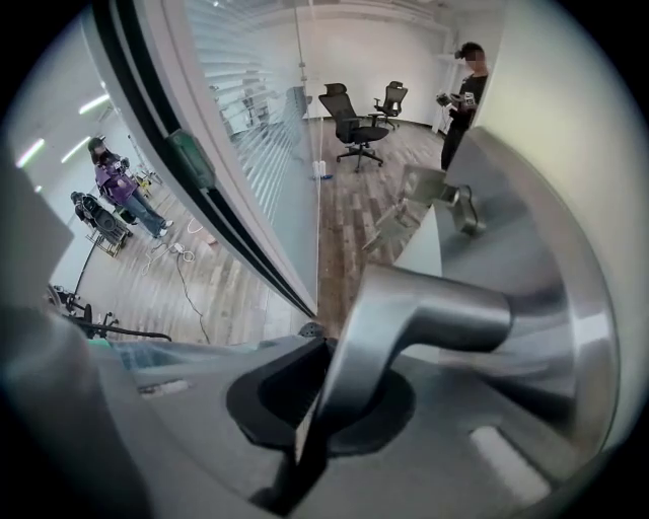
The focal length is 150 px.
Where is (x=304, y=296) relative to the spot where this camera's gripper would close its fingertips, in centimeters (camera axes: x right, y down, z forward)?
(-9.0, 10.9, 54.8)

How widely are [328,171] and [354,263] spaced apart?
1349mm

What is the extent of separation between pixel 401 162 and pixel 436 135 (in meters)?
2.473

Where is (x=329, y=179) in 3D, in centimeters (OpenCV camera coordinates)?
(2.3, -96.5, 176.0)

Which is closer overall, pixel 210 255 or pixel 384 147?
pixel 210 255

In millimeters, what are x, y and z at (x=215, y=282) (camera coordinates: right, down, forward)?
(-943, 196, 1134)

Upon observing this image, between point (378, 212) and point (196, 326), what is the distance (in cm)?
192.9

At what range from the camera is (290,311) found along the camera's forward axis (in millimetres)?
1007

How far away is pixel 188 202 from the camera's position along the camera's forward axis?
152 mm

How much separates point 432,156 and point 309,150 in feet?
8.017

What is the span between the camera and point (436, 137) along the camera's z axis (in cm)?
268.1

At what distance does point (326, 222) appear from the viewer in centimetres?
143.0

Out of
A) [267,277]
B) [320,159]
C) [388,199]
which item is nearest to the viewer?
[267,277]

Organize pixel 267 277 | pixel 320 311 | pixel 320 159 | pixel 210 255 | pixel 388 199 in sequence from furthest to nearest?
pixel 320 159, pixel 388 199, pixel 210 255, pixel 320 311, pixel 267 277

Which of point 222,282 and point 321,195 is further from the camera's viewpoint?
point 321,195

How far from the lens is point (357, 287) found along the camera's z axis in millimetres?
1129

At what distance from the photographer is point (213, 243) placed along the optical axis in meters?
1.325

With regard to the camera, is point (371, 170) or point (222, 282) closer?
point (222, 282)

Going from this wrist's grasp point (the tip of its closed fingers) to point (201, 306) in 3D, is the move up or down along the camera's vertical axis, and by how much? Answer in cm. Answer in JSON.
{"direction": "down", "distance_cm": 33.9}

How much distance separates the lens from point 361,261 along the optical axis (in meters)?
1.229

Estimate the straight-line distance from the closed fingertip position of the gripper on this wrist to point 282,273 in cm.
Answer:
30.8

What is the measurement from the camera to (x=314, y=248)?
115.7cm

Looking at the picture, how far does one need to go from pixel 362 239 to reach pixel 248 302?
1.048m

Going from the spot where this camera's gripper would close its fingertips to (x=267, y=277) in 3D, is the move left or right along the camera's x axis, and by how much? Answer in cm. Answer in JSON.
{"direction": "left", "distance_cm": 13.7}

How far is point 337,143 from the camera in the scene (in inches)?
91.55

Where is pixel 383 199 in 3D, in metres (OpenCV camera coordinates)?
(0.617, -0.654, 1.568)

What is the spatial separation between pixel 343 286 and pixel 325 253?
312 mm
